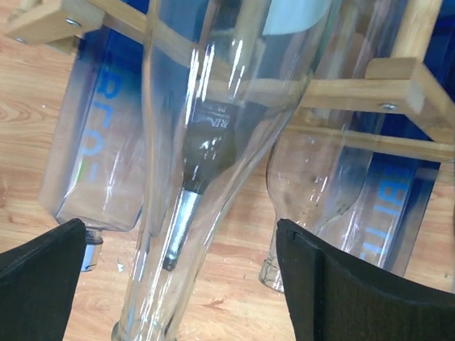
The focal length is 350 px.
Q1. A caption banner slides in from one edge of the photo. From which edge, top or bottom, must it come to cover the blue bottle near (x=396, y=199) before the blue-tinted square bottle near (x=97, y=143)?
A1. Bottom

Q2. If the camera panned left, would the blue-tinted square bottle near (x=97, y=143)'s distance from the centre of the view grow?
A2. No

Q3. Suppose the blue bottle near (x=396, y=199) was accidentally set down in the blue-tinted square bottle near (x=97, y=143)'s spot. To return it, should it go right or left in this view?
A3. Right

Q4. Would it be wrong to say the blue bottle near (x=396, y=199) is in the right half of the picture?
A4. No

